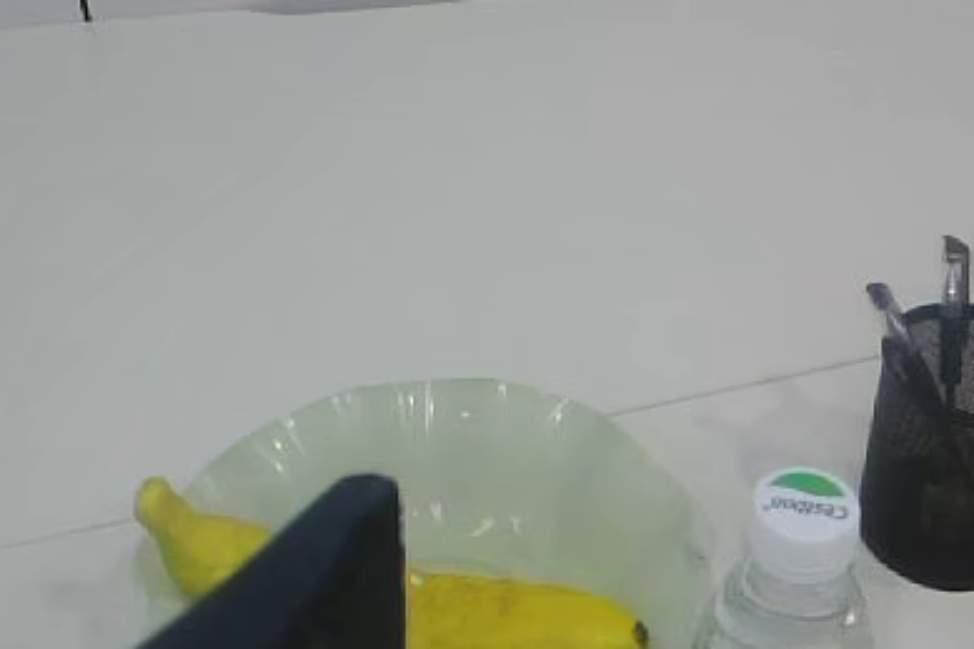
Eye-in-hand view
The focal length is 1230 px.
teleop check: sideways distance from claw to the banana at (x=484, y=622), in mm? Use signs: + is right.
-78

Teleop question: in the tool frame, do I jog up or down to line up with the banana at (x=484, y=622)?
down

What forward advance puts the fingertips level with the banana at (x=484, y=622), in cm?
29.5

